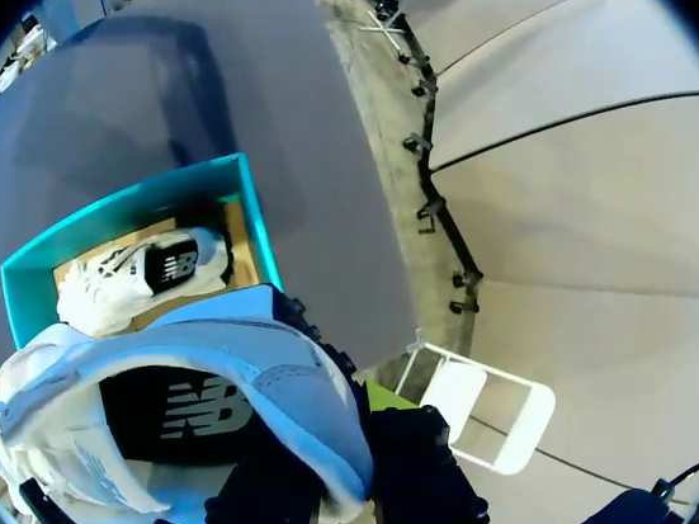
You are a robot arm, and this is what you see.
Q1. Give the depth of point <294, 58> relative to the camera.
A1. 0.40 m

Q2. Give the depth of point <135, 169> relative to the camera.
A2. 0.30 m

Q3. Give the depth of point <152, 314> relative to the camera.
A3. 0.30 m

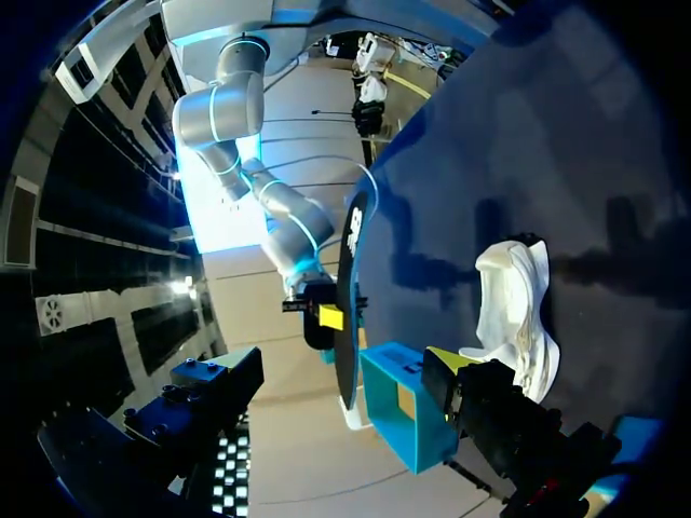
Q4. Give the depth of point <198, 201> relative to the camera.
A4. 1.42 m

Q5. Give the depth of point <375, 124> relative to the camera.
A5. 2.05 m

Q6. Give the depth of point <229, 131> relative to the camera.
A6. 0.33 m

